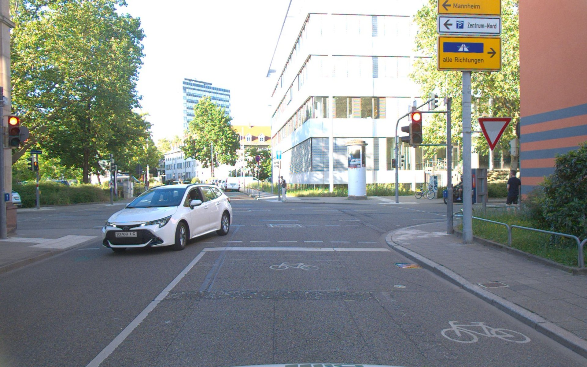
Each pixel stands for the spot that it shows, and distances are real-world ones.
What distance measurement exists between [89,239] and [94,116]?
27.1 meters

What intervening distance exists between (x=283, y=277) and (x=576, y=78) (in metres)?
11.6

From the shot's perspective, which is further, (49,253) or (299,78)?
(299,78)

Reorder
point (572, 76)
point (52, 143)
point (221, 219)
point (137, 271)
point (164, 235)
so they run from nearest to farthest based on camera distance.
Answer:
point (137, 271) < point (164, 235) < point (221, 219) < point (572, 76) < point (52, 143)

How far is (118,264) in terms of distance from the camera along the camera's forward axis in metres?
9.81

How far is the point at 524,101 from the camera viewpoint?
17124 mm

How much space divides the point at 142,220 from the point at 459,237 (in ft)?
25.0

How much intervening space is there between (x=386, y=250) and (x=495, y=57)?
15.9 ft

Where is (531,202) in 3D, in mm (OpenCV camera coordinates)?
(5466, 502, 11594)

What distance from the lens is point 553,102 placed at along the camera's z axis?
1559cm

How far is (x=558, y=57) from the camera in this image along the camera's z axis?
50.2ft

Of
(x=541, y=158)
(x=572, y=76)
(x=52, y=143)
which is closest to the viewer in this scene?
(x=572, y=76)

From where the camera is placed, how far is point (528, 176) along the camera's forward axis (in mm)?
17025

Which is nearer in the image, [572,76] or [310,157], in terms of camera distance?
[572,76]

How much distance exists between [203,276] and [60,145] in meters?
39.9

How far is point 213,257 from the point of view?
9962 millimetres

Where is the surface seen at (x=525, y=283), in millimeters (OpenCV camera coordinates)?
(3355, 1442, 7281)

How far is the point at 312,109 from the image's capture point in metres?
47.3

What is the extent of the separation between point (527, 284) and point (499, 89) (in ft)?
93.3

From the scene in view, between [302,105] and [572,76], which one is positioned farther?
[302,105]

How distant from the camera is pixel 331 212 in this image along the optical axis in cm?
2272

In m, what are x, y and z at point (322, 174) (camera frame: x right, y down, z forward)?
(2.26, -0.58, 47.12)

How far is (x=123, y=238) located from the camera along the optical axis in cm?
1098
